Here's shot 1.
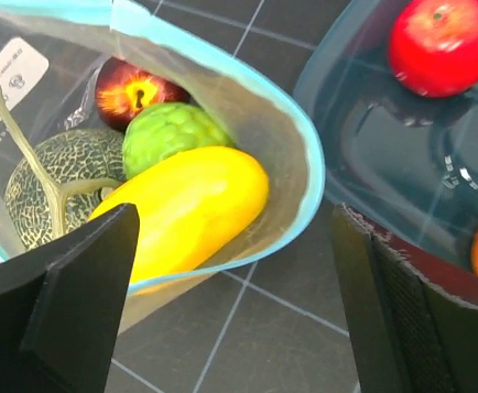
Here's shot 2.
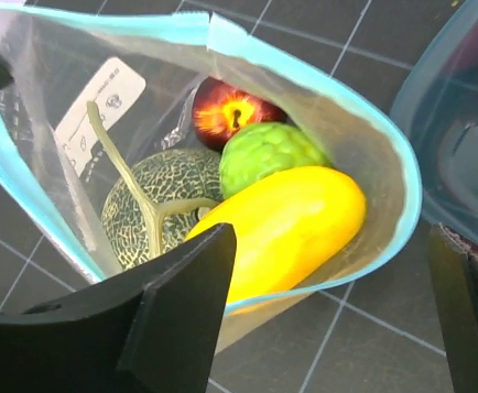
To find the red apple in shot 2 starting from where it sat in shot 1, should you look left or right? Right
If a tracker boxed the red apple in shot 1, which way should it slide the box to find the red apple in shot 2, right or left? Right
